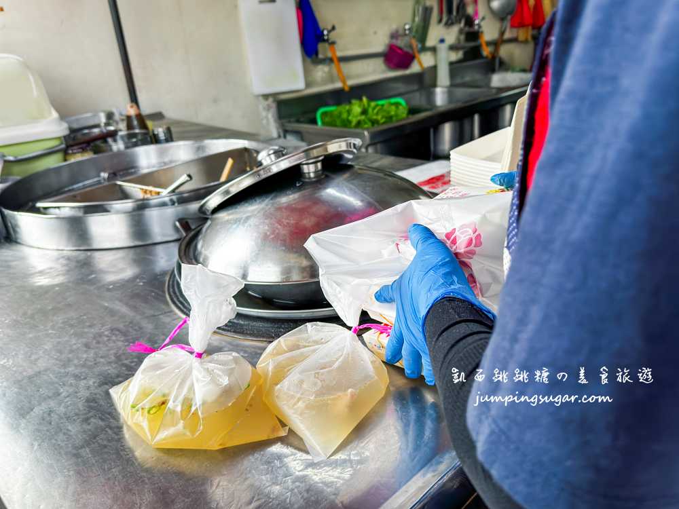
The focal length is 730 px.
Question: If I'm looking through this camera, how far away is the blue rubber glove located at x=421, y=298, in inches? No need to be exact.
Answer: Looks like 29 inches.

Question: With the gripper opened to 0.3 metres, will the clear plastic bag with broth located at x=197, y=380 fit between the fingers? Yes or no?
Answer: yes

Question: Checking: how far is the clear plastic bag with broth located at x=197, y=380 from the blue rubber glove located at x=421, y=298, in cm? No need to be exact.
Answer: Straight line: 25 centimetres.

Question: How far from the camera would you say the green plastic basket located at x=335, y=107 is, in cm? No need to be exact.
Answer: Close to 295 centimetres.

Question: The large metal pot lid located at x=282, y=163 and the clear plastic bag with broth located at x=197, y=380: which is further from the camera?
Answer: The farther one is the large metal pot lid.

